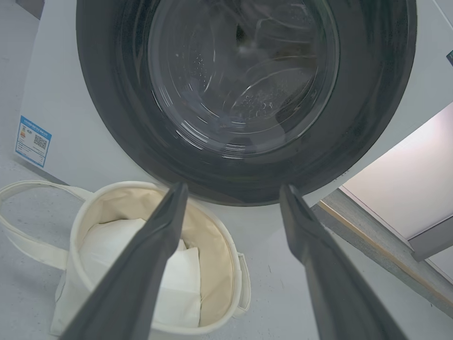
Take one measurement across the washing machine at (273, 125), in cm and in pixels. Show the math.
Real size: about 79.4 cm
Opposite edges: (18, 125), (420, 125)
Size in pixels = 420 - 18 = 402 px
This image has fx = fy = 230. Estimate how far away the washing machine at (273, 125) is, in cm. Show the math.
Depth = focal length * real size / size in pixels = 230 * 79.4 / 402 = 45.4 cm
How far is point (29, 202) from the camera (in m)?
0.513
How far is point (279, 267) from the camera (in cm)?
89.0
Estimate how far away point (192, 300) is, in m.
0.475
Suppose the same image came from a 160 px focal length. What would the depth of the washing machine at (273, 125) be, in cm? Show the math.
Depth = focal length * real size / size in pixels = 160 * 79.4 / 402 = 31.6 cm
